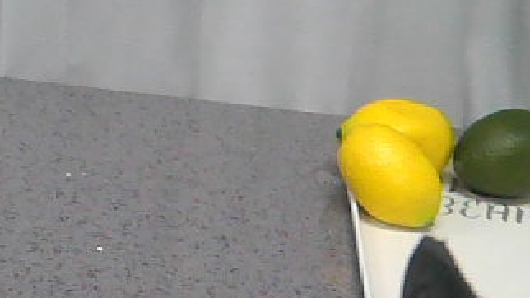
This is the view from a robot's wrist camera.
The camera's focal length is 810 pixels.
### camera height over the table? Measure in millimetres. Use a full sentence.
The camera is 275 millimeters above the table.

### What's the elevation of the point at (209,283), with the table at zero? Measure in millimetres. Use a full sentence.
The point at (209,283) is 0 millimeters above the table.

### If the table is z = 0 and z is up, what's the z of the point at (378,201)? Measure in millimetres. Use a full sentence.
Relative to the table, the height of the point at (378,201) is 27 millimeters.

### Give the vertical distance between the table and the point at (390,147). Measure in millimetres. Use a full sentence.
Relative to the table, the height of the point at (390,147) is 60 millimeters.

